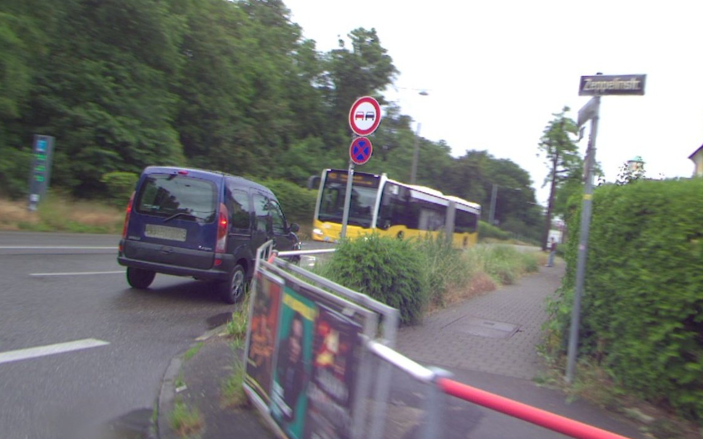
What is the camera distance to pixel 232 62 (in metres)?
40.9

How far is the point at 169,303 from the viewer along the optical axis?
8864 millimetres

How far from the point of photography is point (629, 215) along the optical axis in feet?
18.2

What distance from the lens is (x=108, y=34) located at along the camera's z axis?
27.6 m

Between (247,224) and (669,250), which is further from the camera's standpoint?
(247,224)

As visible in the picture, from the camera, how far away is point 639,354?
492 centimetres

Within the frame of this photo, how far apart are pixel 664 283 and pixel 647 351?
60cm

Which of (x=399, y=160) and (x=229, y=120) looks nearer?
(x=229, y=120)

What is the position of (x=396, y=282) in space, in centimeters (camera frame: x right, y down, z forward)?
(60, 80, 805)

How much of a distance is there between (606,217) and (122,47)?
26.2 m

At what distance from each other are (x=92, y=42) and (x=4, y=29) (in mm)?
5889

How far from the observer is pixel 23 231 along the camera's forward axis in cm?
1636

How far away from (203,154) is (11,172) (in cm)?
1069

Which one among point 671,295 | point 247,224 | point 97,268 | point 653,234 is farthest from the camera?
point 97,268

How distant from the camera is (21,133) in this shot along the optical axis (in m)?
25.3

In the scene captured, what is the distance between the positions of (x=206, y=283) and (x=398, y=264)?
282 centimetres

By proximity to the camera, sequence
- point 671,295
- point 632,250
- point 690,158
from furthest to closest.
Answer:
point 690,158 > point 632,250 > point 671,295

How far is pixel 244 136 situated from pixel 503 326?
2835 cm

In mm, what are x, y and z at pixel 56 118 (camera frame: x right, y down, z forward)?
(-11065, -3708, 25256)

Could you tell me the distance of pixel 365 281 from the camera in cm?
789

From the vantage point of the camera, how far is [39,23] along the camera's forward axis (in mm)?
22694

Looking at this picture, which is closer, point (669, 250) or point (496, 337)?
point (669, 250)

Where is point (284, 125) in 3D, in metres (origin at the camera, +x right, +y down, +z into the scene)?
(-4.21, -5.87, 40.58)
